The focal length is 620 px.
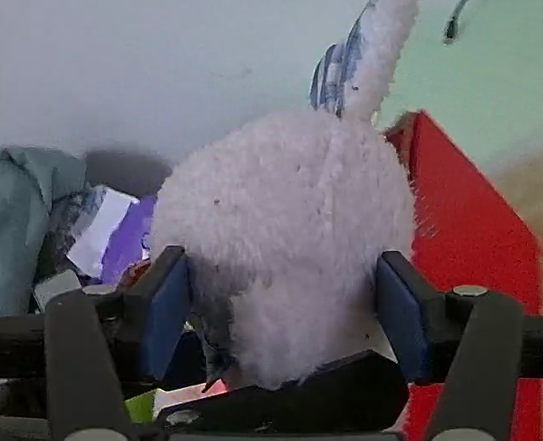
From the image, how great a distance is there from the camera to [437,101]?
56.3cm

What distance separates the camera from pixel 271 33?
0.763 metres

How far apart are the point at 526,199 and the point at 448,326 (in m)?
0.339

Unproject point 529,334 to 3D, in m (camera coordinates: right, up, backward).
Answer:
(0.039, -0.019, -0.089)

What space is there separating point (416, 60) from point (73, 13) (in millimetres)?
490

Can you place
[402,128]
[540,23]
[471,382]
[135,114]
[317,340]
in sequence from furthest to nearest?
[135,114], [540,23], [402,128], [317,340], [471,382]

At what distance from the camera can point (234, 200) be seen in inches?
5.30

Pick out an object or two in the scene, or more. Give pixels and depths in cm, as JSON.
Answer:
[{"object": "red box", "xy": [473, 237], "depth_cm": 30.6}, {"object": "white plush rabbit", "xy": [287, 229], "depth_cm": 13.0}]

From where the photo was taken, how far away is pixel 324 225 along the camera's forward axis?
0.129 metres

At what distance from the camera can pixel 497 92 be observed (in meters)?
0.497

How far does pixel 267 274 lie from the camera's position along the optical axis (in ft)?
0.423

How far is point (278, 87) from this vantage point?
82.7 centimetres

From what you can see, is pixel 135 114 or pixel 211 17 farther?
pixel 135 114

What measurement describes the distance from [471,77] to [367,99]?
0.444 meters

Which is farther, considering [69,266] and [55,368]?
[69,266]

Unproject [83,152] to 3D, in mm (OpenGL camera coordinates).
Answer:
(-330, 112, -1063)

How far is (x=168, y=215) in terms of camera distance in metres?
0.145

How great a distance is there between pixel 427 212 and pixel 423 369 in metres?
0.194
